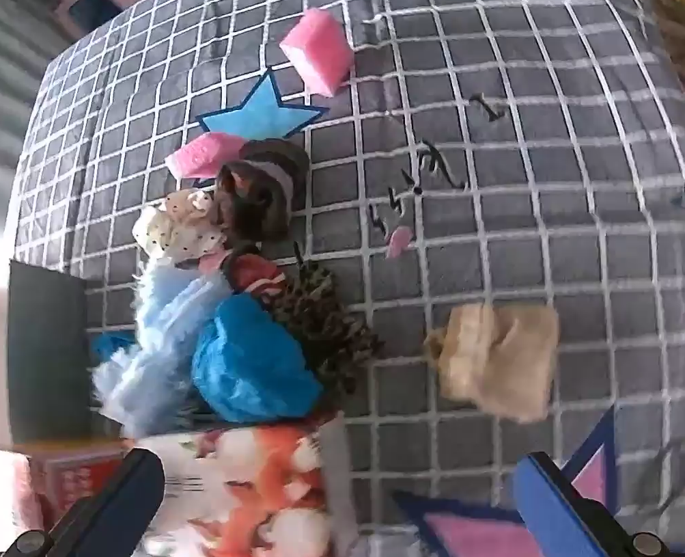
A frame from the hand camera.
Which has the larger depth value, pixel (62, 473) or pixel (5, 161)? Pixel (5, 161)
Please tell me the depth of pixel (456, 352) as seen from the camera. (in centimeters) About 22.6 centimetres
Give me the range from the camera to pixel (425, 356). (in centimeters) About 26.8 centimetres
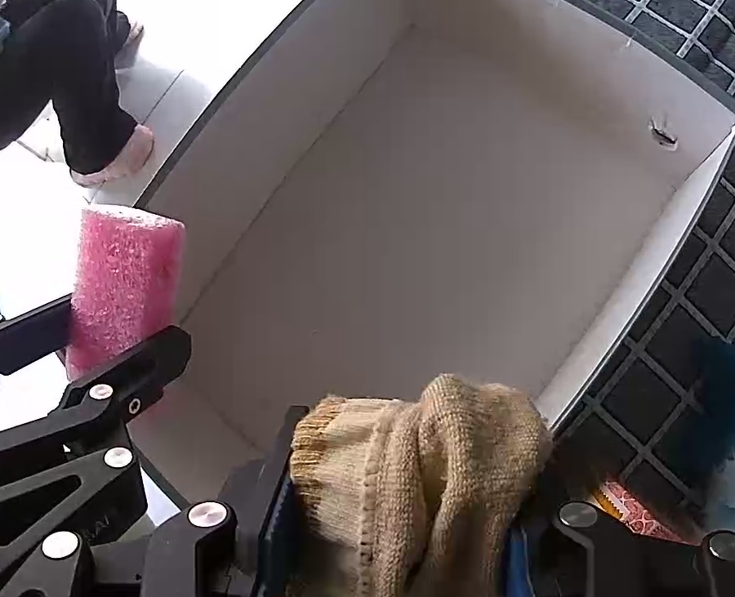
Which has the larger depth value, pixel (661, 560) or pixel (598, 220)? Pixel (598, 220)
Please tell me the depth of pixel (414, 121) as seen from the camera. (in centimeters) About 28.9 centimetres
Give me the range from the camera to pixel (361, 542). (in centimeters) About 7.9 centimetres
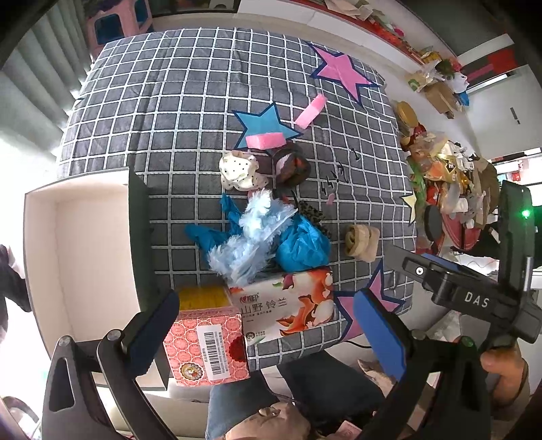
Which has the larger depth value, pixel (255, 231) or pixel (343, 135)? Pixel (343, 135)
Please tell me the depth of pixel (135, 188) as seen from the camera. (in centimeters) About 21.7 centimetres
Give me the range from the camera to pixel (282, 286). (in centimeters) About 27.3 centimetres
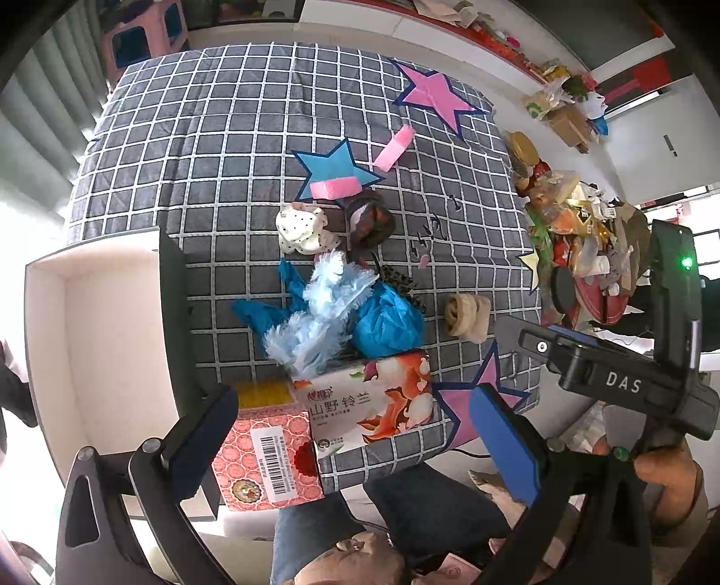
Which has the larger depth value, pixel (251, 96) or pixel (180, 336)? Pixel (251, 96)
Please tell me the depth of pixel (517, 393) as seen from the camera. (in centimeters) About 42.4 centimetres
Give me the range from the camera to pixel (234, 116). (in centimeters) About 30.6 centimetres
